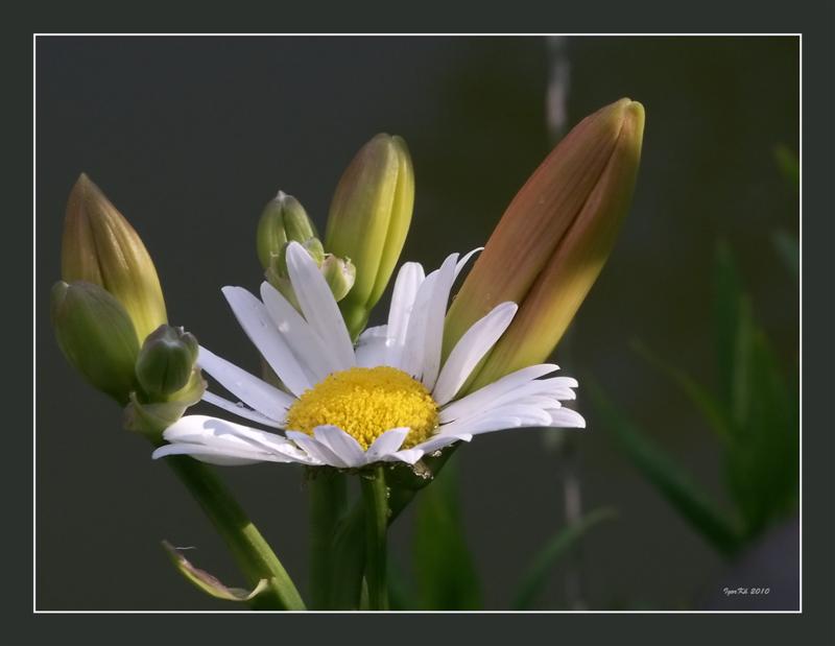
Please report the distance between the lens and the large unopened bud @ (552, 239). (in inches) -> That's 10.1 inches.
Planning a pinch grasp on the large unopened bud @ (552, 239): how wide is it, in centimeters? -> Close to 1.7 centimeters.
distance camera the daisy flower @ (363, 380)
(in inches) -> Maybe 10.2 inches.
